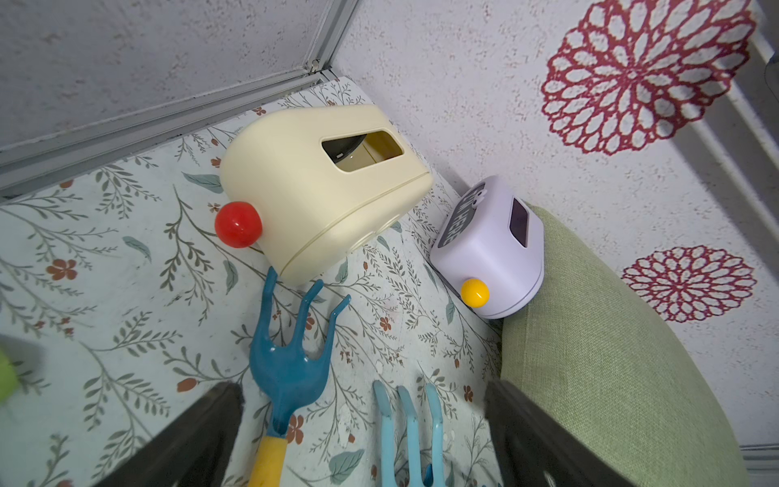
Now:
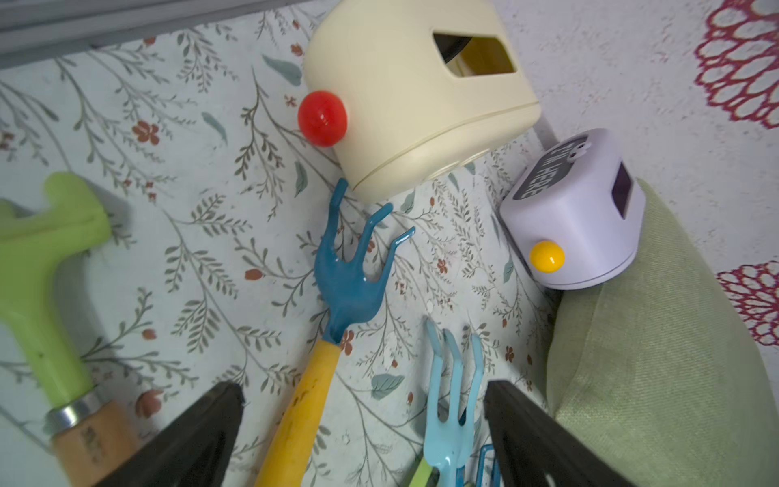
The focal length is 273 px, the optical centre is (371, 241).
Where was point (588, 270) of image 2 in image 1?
[511, 296]
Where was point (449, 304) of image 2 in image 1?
[398, 360]
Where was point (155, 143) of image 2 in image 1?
[72, 277]
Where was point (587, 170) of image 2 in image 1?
[486, 213]
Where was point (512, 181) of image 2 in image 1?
[437, 230]
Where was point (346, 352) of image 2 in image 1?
[297, 441]
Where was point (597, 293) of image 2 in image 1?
[525, 315]
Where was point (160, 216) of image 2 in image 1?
[78, 350]
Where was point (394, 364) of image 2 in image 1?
[351, 439]
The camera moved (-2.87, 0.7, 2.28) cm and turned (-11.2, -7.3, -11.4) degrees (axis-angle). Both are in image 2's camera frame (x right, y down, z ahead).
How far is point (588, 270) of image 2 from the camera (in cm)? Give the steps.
In image 1: (511, 296)
Lens distortion: small
With the camera's turn undone = (511, 296) rotated by (11.2, 7.3, 11.4) degrees = (543, 275)
Disparity in x = 543 - 588 = -45 px
Pixels from centre = 543 - 371 = 172 px
Depth = (focal length * move right - pixels from centre * move ahead) / disparity = (273 * (-2.87) - 172 * 2.28) / (-45) = (-783.51 - 392.16) / (-45) = -1175.67 / (-45) = 26.1 cm
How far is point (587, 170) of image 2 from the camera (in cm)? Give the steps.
In image 1: (486, 213)
Lens distortion: small
With the camera's turn undone = (486, 213) rotated by (11.2, 7.3, 11.4) degrees = (543, 184)
Disparity in x = 543 - 587 = -44 px
Pixels from centre = 543 - 371 = 172 px
Depth = (focal length * move right - pixels from centre * move ahead) / disparity = (273 * (-2.87) - 172 * 2.28) / (-44) = (-783.51 - 392.16) / (-44) = -1175.67 / (-44) = 26.7 cm
